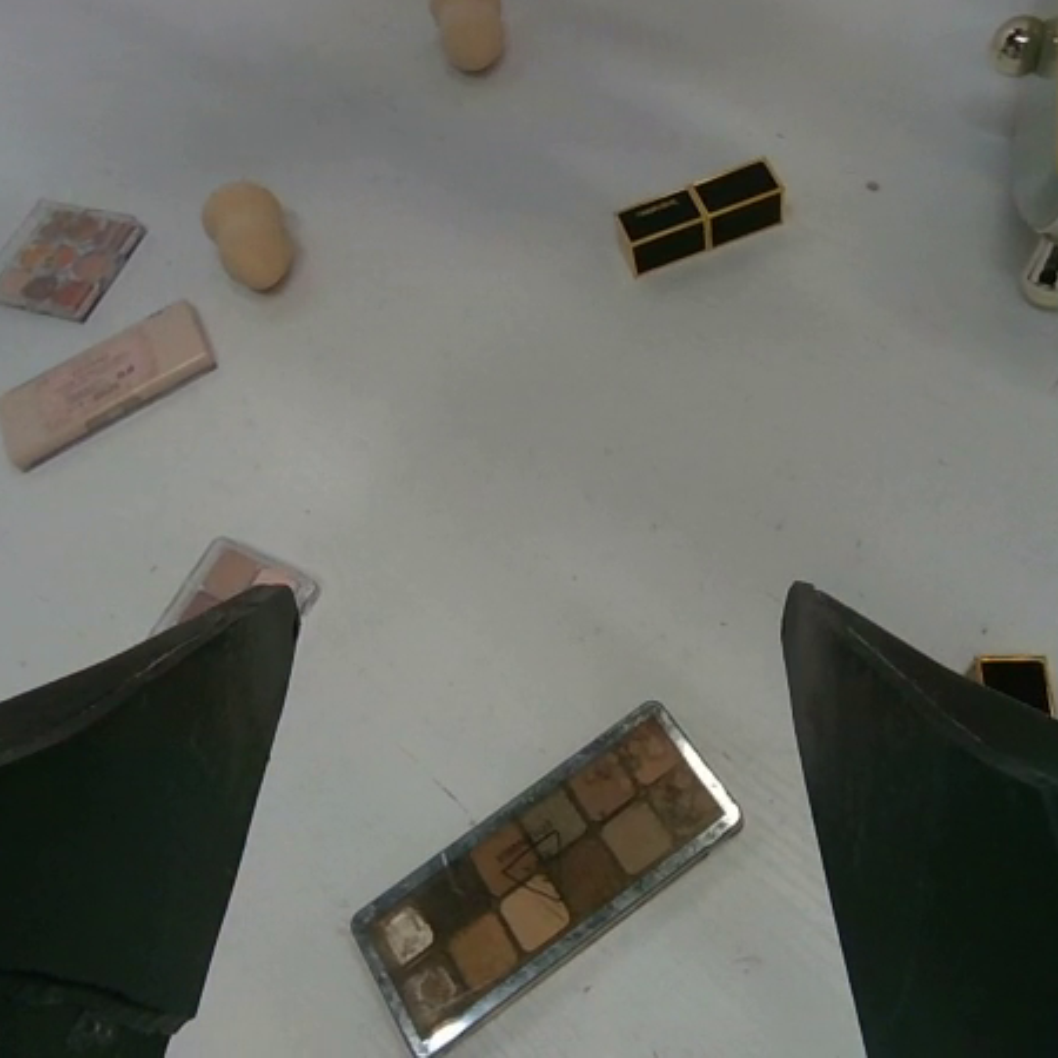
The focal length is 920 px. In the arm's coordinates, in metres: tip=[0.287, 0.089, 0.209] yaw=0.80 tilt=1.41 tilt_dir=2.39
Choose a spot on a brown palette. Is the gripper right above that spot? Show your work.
Brown palette: at (548, 878)
Where the gripper would land: (645, 829)
Gap right in the picture ≈ -0.033 m
Gap up in the picture ≈ -0.014 m
Picture right, in the arm's axes = (cos(yaw), sin(yaw)) = (cos(0.80), sin(0.80)) = (0.697, 0.717)
Picture up, in the arm's axes = (-sin(yaw), cos(yaw)) = (-0.717, 0.697)
Move = gap right * picture right + gap up * picture up = -0.033 * (0.697, 0.717) + (-0.014) * (-0.717, 0.697) = (-0.013, -0.033) m
Goal = tip + move = (0.287, 0.089) + (-0.013, -0.033) = (0.274, 0.056) m
Distance to move = sqrt((-0.013)^2 + (-0.033)^2) = 0.035 m
Lined up (within 0.02 m)? 0.035 >= 0.02, so no
